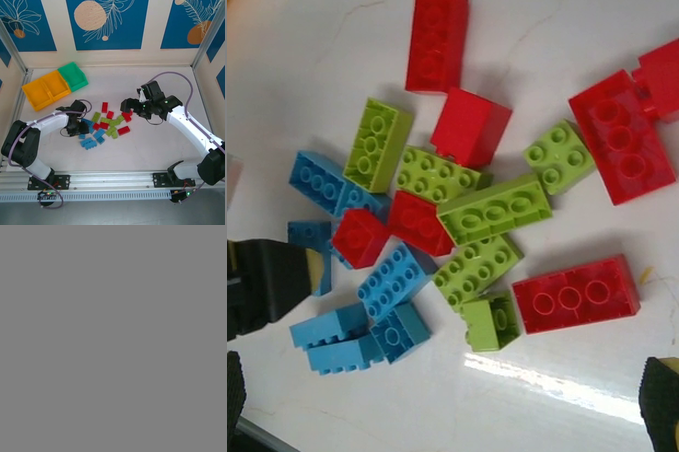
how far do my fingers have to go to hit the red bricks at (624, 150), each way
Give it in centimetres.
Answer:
right by 9.4, then up by 0.6, then forward by 14.6
